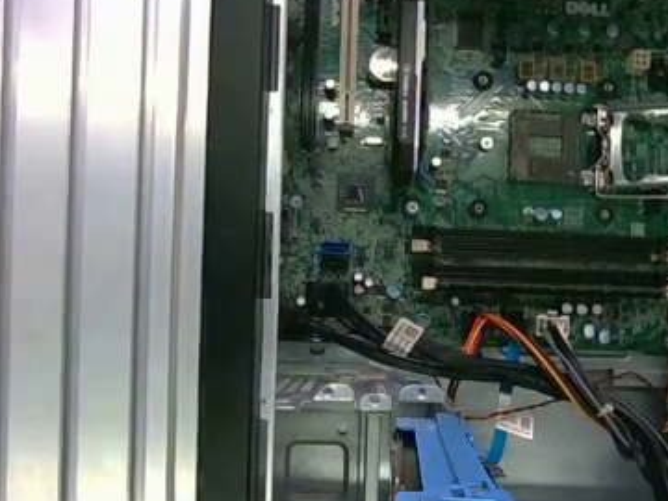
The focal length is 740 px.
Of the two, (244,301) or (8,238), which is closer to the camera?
(244,301)

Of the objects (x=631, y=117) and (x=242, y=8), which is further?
(x=631, y=117)

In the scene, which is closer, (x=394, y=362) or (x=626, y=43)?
(x=394, y=362)

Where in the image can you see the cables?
[563,379]

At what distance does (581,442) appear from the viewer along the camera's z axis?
43.3 centimetres

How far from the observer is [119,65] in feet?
1.52

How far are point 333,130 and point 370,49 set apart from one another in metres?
0.05

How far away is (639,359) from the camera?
42.6 centimetres

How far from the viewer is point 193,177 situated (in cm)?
45.2

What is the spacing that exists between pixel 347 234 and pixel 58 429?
0.674ft

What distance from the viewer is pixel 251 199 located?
0.27 m

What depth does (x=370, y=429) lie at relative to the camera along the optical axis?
0.42 m

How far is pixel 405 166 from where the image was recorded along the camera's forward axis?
36.5 cm

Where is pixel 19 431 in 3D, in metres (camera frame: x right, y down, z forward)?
(-0.184, 0.107, 0.442)

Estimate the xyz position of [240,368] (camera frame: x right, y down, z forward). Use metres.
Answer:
(-0.033, 0.043, 0.267)

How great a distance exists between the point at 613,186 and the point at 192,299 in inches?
10.08

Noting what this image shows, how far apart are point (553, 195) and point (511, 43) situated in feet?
0.31

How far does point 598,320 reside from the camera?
1.373 ft
